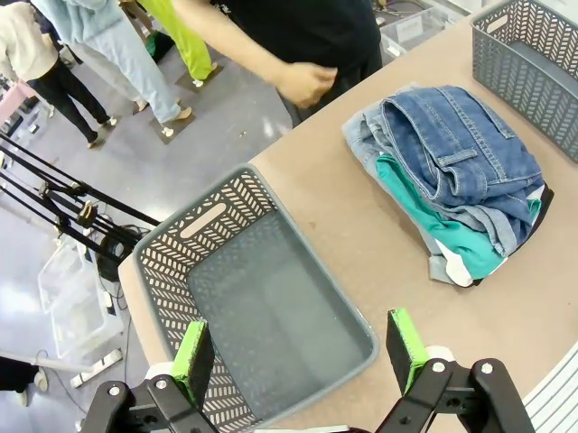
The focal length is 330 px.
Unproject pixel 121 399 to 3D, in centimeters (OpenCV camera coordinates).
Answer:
(-5.1, 5.6, 8.0)

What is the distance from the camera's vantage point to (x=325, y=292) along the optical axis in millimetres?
458

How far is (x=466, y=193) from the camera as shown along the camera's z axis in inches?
13.47

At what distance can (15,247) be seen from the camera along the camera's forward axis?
8.225ft

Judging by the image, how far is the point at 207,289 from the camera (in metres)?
0.52

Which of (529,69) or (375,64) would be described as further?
(375,64)

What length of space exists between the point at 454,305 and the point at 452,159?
0.20m

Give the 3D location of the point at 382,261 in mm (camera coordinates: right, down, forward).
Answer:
(136, 62, 452)

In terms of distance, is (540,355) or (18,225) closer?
(540,355)

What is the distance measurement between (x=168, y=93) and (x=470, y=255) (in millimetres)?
2055

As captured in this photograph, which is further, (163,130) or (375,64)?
(163,130)

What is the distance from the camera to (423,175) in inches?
15.01

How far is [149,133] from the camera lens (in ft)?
7.44

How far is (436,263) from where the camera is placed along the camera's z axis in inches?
16.08

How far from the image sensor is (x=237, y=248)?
533 millimetres

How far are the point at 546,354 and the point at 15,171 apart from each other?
4.82 m

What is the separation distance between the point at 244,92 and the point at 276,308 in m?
1.90
